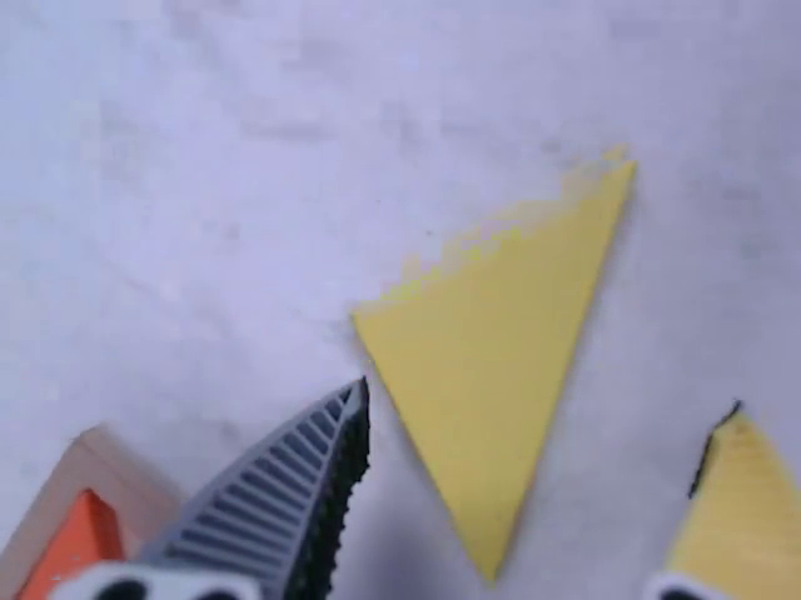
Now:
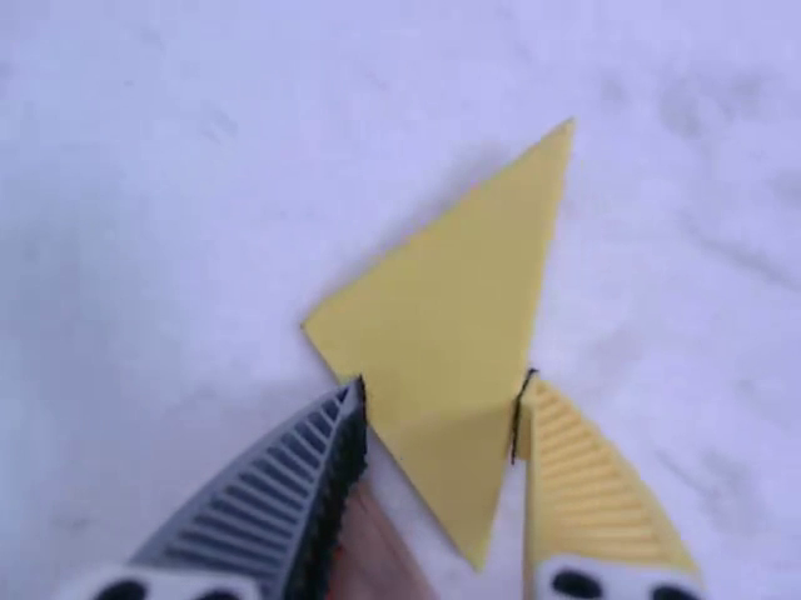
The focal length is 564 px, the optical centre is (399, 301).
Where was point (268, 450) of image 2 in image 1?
on the gripper
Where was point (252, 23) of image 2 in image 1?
out of view
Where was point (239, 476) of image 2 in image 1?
on the gripper
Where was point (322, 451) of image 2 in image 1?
on the gripper
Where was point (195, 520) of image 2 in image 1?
on the gripper
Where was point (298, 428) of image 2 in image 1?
on the gripper
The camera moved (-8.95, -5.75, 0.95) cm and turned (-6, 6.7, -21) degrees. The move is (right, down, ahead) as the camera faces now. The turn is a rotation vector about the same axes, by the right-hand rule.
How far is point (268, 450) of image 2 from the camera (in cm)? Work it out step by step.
In image 1: it moves with the camera, so can't triangulate
Depth ≈ 10.1 cm
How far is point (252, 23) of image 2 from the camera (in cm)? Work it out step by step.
In image 1: out of view, so can't triangulate
Depth ≈ 12.9 cm
